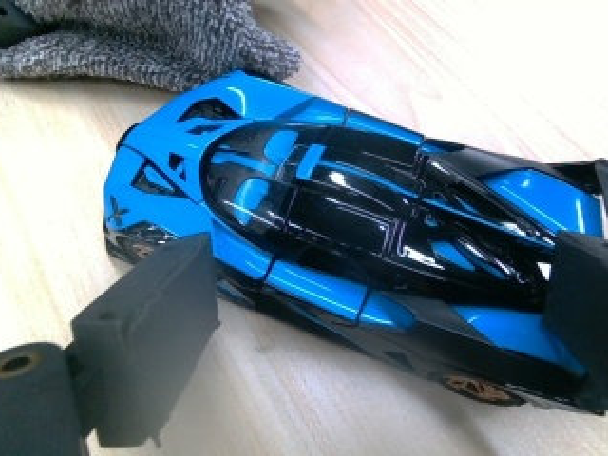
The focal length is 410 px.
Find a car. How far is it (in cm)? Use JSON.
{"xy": [384, 228], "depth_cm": 9.8}
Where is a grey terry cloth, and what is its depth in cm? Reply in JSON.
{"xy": [160, 42], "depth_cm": 14.9}
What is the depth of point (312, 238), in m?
0.099
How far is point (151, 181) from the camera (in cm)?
11.5
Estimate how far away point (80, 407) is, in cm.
5.9
